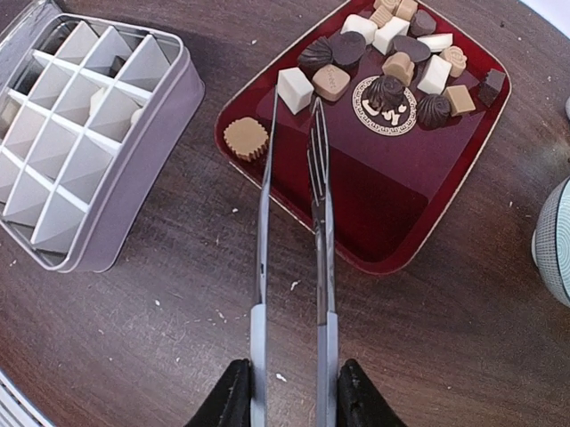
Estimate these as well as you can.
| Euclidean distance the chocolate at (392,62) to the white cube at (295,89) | 3 in. |
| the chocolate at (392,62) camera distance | 8 in. |
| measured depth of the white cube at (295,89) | 8 in. |
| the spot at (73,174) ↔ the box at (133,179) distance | 2 in. |
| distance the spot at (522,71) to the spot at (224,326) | 15 in. |
